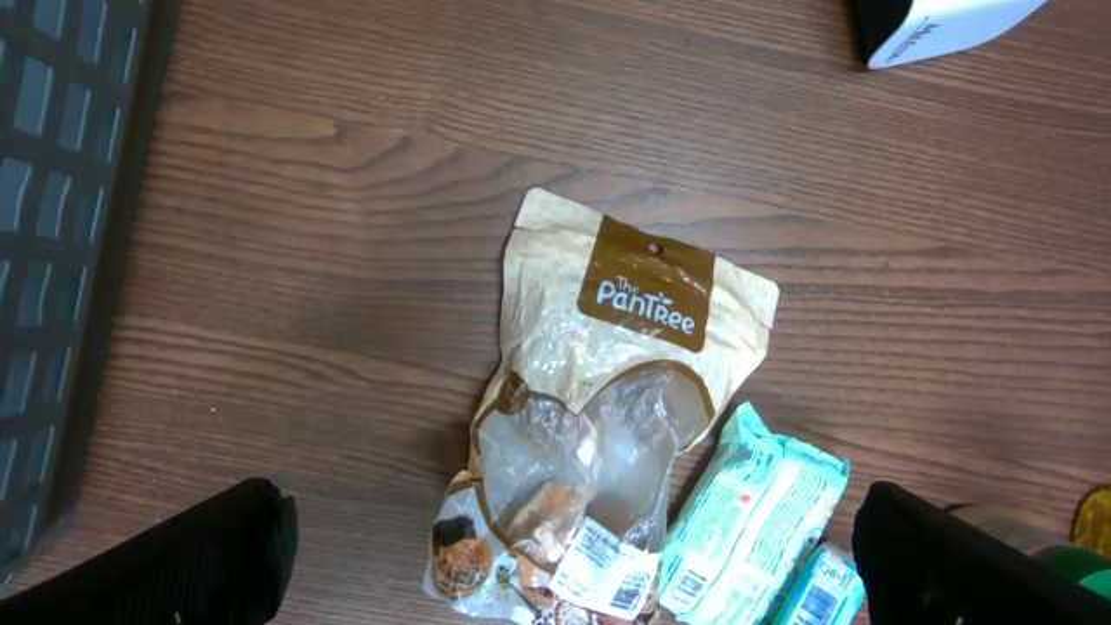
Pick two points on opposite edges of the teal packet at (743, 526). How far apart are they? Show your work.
True span ≈ 6.8 cm
Opposite edges: (688, 498), (799, 556)
Span in pixels = √((799 - 688)² + (556 - 498)²) = 125 px
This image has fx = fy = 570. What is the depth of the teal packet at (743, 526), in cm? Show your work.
Depth = focal length × true span / span in pixels = 570 × 6.8 / 125 = 31.0 cm
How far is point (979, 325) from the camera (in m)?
0.339
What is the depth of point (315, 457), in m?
0.305
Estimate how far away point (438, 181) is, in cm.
30.9
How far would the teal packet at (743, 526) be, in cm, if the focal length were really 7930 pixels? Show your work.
Depth = focal length × true span / span in pixels = 7930 × 6.8 / 125 = 431.4 cm
